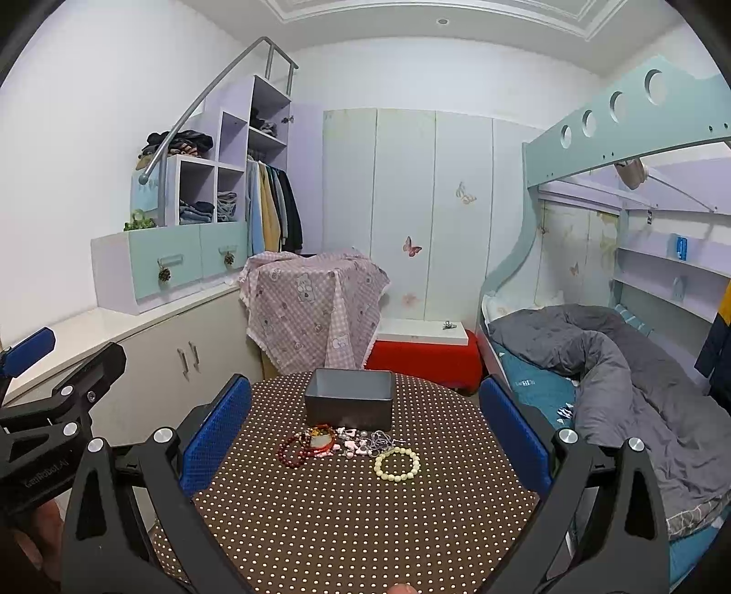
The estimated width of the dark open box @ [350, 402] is 0.141 m.
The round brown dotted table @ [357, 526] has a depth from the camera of 0.252 m.
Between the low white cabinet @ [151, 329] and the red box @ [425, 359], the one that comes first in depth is the low white cabinet.
